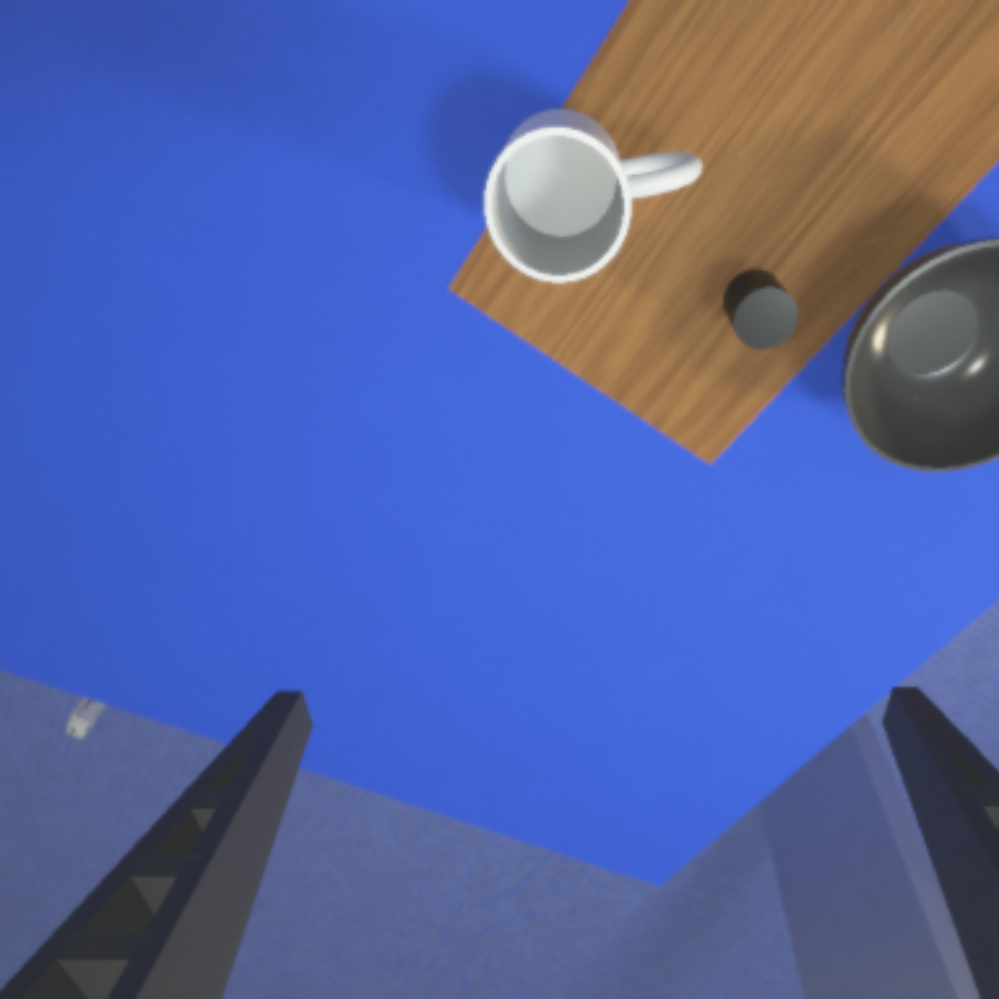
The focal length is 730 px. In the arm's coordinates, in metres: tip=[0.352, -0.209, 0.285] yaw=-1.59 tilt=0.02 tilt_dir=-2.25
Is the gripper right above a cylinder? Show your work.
Cylinder: pixel (760, 308)
Where the gripper would land: (583, 272)
Gap right in the image ≈ 0.097 m
Gap up in the image ≈ -0.032 m
Image right, in the arm's axes = (cos(yaw), sin(yaw)) = (cos(-1.59), sin(-1.59)) = (-0.019, -1.000)
Image up, in the arm's axes = (-sin(yaw), cos(yaw)) = (1.000, -0.019)
Move = gap right * image right + gap up * image up = 0.097 * (-0.019, -1.000) + (-0.032) * (1.000, -0.019) = (-0.034, -0.096) m
Goal = tip + move = (0.352, -0.209) + (-0.034, -0.096) = (0.318, -0.305) m
Length of the move = sqrt((-0.034)^2 + (-0.096)^2) = 0.102 m
Lined up (within 0.02 m)? 0.102 >= 0.02, so no
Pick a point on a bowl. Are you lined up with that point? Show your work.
Bowl: pixel (969, 352)
Where the gripper would land: (583, 272)
Gap right in the image ≈ 0.235 m
Gap up in the image ≈ -0.072 m
Image right, in the arm's axes = (cos(yaw), sin(yaw)) = (cos(-1.59), sin(-1.59)) = (-0.019, -1.000)
Image up, in the arm's axes = (-sin(yaw), cos(yaw)) = (1.000, -0.019)
Move = gap right * image right + gap up * image up = 0.235 * (-0.019, -1.000) + (-0.072) * (1.000, -0.019) = (-0.076, -0.234) m
Goal = tip + move = (0.352, -0.209) + (-0.076, -0.234) = (0.276, -0.443) m
Length of the move = sqrt((-0.076)^2 + (-0.234)^2) = 0.246 m
Lined up (within 0.02 m)? 0.246 >= 0.02, so no
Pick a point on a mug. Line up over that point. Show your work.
Mug: pixel (571, 193)
Where the gripper would land: (583, 272)
Gap right in the image ≈ -0.005 m
Gap up in the image ≈ 0.021 m
Image right, in the arm's axes = (cos(yaw), sin(yaw)) = (cos(-1.59), sin(-1.59)) = (-0.019, -1.000)
Image up, in the arm's axes = (-sin(yaw), cos(yaw)) = (1.000, -0.019)
Move = gap right * image right + gap up * image up = -0.005 * (-0.019, -1.000) + 0.021 * (1.000, -0.019) = (0.021, 0.005) m
Goal = tip + move = (0.352, -0.209) + (0.021, 0.005) = (0.373, -0.204) m
Length of the move = sqrt(0.021^2 + 0.005^2) = 0.022 m
Lined up to begin with (within 0.02 m)? 0.022 >= 0.02, so no
